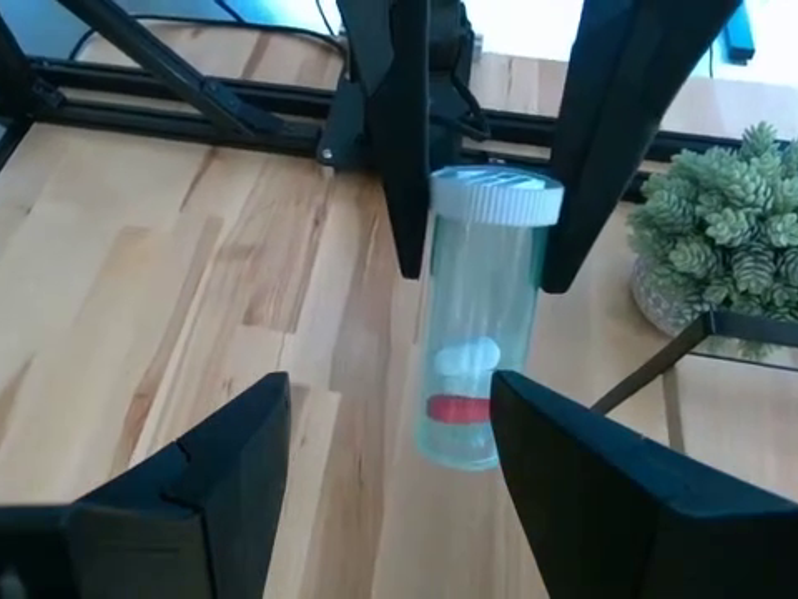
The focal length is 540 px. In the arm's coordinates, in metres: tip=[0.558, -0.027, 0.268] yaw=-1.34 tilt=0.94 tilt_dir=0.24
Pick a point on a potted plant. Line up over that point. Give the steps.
Potted plant: pixel (753, 218)
Where the gripper would land: (367, 567)
Error right in the image ≈ 0.223 m
Error up in the image ≈ 0.166 m
Image right, in the arm's axes = (cos(yaw), sin(yaw)) = (cos(-1.34), sin(-1.34)) = (0.229, -0.973)
Image up, in the arm's axes = (-sin(yaw), cos(yaw)) = (0.973, 0.229)
Move = error right × image right + error up × image up = 0.223 × (0.229, -0.973) + 0.166 × (0.973, 0.229) = (0.213, -0.179) m
Target = tip + move = (0.558, -0.027) + (0.213, -0.179) = (0.771, -0.206) m
Distance to move = √(0.213² + (-0.179)²) = 0.278 m
Lined up before the move (within 0.02 m)? 0.278 ≥ 0.02, so no
